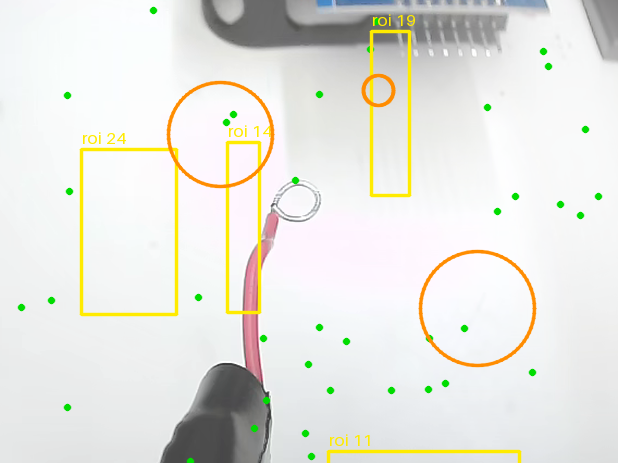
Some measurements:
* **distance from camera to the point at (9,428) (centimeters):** 27
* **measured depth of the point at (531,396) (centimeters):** 27
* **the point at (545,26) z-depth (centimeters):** 35
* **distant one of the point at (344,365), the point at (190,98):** point at (190,98)
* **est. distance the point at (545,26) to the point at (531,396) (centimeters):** 19
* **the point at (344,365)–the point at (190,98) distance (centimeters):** 14
